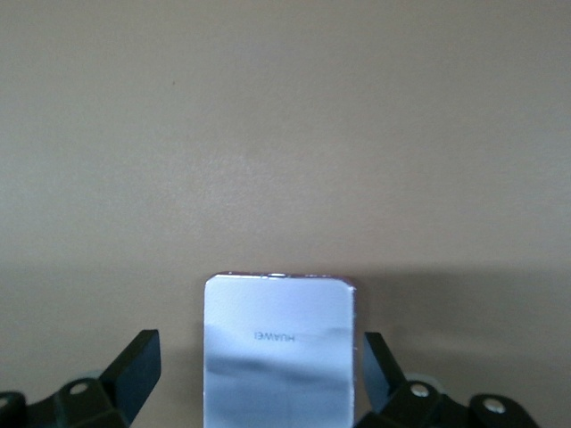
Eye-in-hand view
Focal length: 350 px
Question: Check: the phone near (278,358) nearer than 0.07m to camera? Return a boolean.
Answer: False

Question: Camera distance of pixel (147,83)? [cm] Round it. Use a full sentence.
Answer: Along the camera's viewing axis, pixel (147,83) is 20cm out.

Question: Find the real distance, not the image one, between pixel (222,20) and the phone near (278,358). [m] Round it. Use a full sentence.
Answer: distance from pixel (222,20) to the phone near (278,358) is roughly 0.18m

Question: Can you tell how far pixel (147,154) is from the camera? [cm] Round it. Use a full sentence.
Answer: Pixel (147,154) appears at a camera distance of 20cm.

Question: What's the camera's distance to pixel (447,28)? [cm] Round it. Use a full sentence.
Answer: Looking through the camera, pixel (447,28) is about 18cm away.

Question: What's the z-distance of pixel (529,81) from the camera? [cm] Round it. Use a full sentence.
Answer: The camera sees pixel (529,81) at a depth of 17cm.

